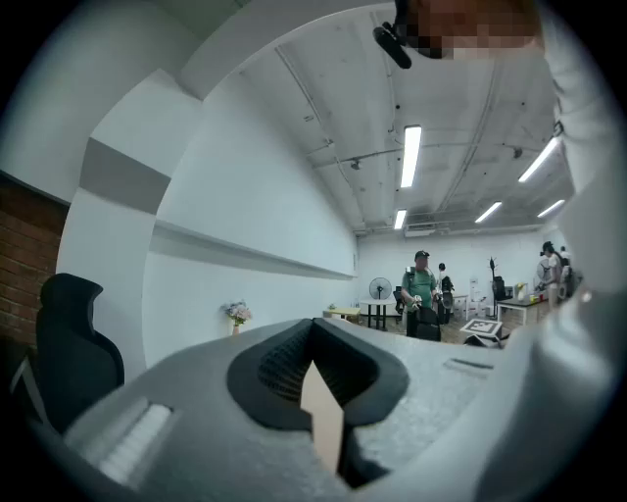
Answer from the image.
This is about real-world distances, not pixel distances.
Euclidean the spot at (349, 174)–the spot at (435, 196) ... 2.6 m
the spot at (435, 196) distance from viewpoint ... 3.2 m
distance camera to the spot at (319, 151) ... 2.0 m
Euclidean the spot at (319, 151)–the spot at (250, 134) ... 1.2 m
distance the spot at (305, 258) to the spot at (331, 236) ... 1.1 m
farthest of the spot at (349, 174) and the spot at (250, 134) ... the spot at (349, 174)
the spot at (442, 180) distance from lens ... 2.6 m
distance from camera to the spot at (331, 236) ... 2.8 m
